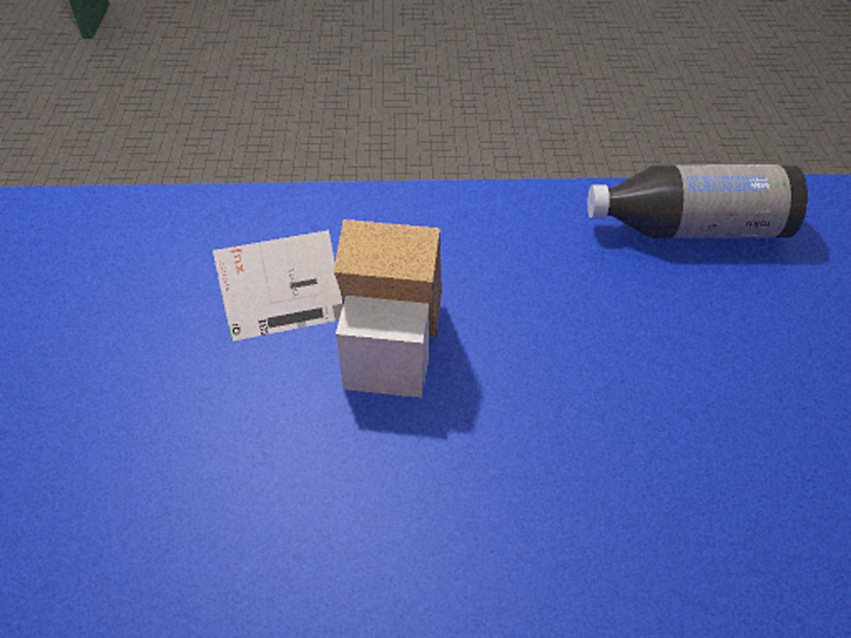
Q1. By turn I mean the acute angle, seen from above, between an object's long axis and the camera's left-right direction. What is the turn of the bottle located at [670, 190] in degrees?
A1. Around 0°

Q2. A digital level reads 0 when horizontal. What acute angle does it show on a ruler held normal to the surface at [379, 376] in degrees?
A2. Around 0°

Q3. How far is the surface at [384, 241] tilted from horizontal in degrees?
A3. Around 19°

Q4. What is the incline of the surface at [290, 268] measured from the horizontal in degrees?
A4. Around 48°

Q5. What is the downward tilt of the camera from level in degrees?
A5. Around 49°

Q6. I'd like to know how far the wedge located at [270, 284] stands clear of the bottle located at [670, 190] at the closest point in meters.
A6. Around 0.241 meters

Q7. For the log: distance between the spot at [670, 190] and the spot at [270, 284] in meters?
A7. Around 0.360 meters

